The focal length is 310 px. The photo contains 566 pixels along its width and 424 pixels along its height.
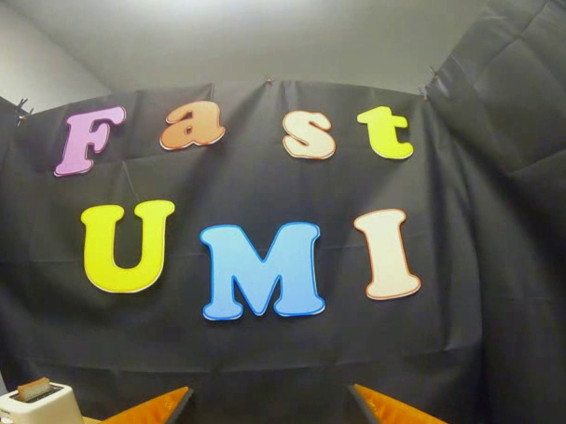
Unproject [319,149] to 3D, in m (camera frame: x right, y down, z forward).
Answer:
(0.118, -0.239, 0.987)

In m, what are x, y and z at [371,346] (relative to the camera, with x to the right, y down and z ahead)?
(0.244, 0.402, 0.720)

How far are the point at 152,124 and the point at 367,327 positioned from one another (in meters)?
1.067

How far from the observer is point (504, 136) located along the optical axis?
0.657m

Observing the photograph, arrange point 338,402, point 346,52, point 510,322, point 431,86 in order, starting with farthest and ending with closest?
1. point 346,52
2. point 431,86
3. point 338,402
4. point 510,322

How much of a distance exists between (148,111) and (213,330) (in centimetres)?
95.1

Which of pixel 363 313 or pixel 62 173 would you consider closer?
pixel 363 313

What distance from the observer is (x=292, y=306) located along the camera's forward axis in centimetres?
77.9

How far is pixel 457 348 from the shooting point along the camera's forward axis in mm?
668

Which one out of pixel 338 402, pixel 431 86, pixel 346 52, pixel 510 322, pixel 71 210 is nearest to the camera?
pixel 510 322

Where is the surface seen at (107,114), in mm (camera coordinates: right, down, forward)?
(-699, -504, 1056)

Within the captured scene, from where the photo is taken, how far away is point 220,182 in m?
0.927

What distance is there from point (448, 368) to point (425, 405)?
0.140 meters

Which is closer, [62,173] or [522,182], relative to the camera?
[522,182]

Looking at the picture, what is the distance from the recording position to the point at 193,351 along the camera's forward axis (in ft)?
2.366

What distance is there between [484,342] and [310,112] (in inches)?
40.34

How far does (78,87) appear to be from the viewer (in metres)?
1.812

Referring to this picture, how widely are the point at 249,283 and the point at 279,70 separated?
1.753 meters

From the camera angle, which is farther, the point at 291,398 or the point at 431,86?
the point at 431,86

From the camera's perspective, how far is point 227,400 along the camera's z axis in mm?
667

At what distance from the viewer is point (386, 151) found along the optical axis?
0.992 metres

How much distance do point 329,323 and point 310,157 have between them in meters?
0.583

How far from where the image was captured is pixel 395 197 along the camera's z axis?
0.913 meters
